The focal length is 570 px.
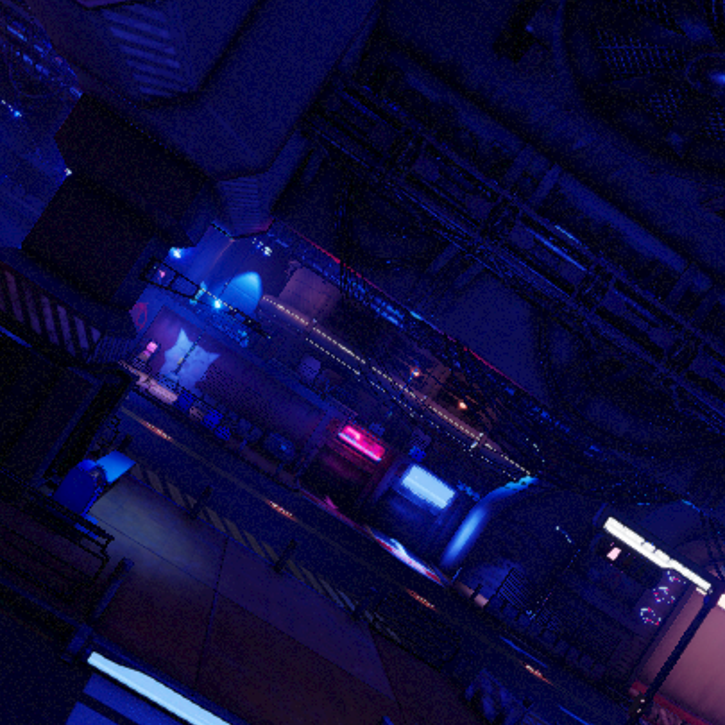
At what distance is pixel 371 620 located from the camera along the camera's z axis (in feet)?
59.7

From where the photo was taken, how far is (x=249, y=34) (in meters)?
10.3

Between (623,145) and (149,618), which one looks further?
(623,145)

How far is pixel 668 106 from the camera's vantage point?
10082 mm

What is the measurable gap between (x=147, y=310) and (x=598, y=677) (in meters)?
33.4

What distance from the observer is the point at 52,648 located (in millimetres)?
7697

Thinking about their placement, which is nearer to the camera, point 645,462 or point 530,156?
point 530,156

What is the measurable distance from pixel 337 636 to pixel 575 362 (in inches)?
395

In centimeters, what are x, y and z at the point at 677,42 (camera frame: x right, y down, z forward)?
(434, -445, 861)

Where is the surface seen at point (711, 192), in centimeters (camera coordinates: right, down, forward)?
(584, -285, 1041)

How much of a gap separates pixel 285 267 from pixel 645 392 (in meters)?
41.6

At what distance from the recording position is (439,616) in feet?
80.6

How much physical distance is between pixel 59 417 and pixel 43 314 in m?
2.20

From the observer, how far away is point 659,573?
2051cm

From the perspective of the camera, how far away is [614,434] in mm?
17248

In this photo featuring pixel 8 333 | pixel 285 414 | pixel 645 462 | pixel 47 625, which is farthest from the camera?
pixel 285 414

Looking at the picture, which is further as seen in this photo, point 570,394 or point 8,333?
point 570,394

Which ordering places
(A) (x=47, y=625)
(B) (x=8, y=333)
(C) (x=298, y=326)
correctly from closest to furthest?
(A) (x=47, y=625), (B) (x=8, y=333), (C) (x=298, y=326)

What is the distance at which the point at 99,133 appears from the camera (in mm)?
11209

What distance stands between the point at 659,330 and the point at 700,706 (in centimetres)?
3545

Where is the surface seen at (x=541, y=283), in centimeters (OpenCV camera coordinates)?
(374, -165, 1271)

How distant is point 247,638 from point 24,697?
527 cm

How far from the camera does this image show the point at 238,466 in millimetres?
27170
